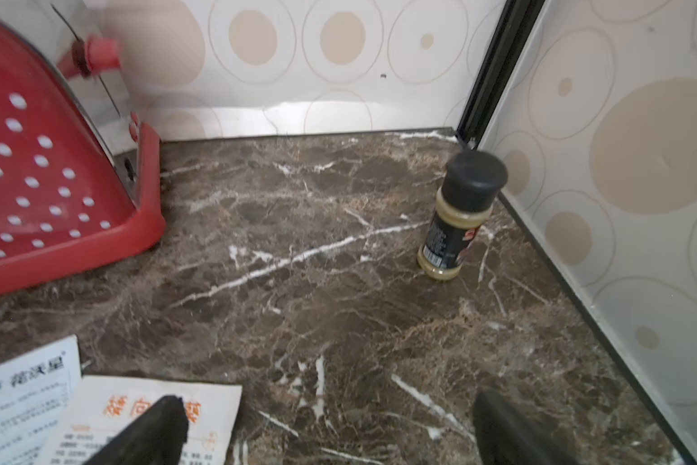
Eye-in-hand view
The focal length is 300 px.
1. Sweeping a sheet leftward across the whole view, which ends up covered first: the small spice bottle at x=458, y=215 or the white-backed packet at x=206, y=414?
The small spice bottle
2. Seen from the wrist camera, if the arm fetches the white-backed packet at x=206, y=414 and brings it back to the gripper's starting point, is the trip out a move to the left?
Yes
